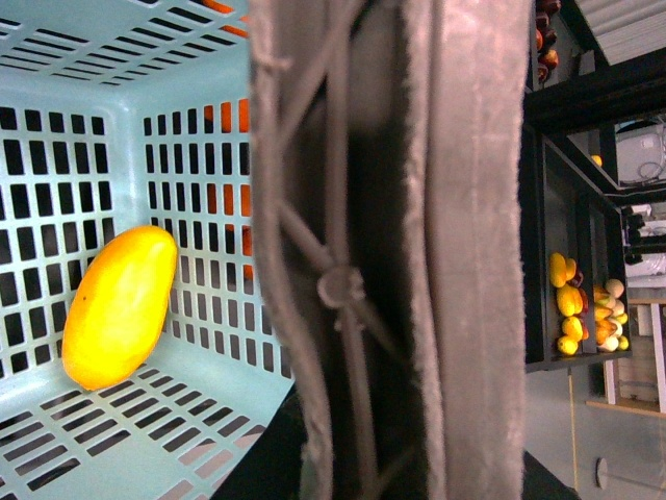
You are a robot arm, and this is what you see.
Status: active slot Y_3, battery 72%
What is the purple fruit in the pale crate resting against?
The fruit is yellow, not purple; it's against the crate's side.

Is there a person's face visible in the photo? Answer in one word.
No

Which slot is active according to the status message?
Y_3

I'd like the distance from the camera to the mango at 120,306. Answer in inches. Just the number.
10.6

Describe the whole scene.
A close-up gray gripper part runs down the middle of the view, over a pale blue-green slatted plastic crate holding a yellow fruit. On the right, more yellow, orange and red produce sits in dark bins or shelves. A pale floor shows at the lower right.

